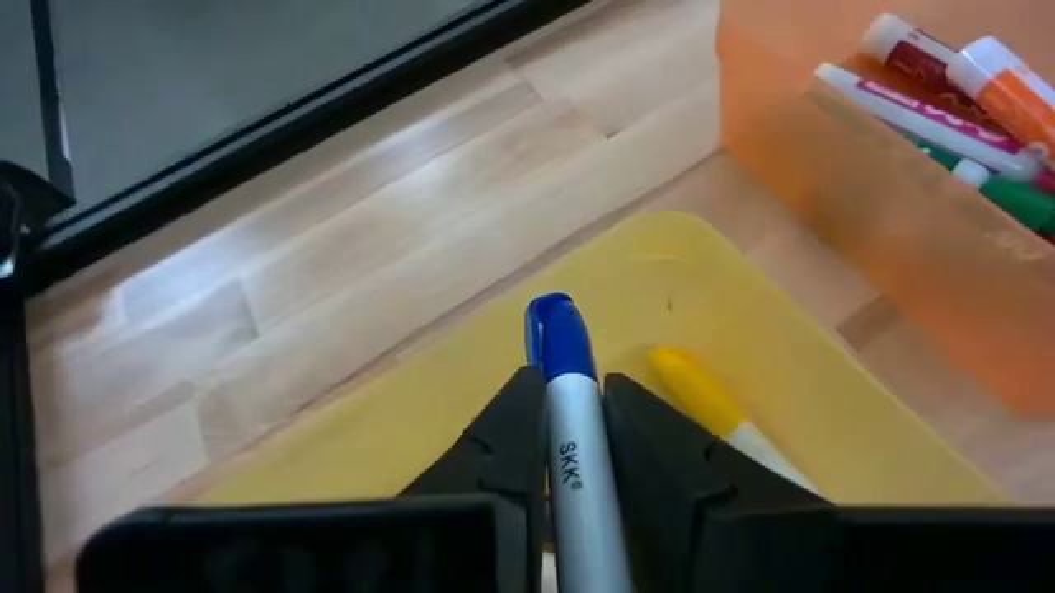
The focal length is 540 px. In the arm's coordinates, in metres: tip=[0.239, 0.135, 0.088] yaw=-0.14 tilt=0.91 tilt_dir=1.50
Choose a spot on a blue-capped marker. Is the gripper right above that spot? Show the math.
Blue-capped marker: at (567, 432)
Spot straight below the gripper: (581, 394)
Offset right in the picture: about -0.003 m
Offset up in the picture: about -0.013 m
Picture right, in the arm's axes = (cos(yaw), sin(yaw)) = (cos(-0.14), sin(-0.14)) = (0.990, -0.140)
Picture up, in the arm's axes = (-sin(yaw), cos(yaw)) = (0.140, 0.990)
Move = offset right * picture right + offset up * picture up = -0.003 * (0.990, -0.140) + (-0.013) * (0.140, 0.990) = (-0.005, -0.012) m
Target = tip + move = (0.239, 0.135) + (-0.005, -0.012) = (0.234, 0.123) m
Length of the move = sqrt((-0.005)^2 + (-0.012)^2) = 0.013 m
Lined up (within 0.02 m)? 0.013 < 0.02, so yes
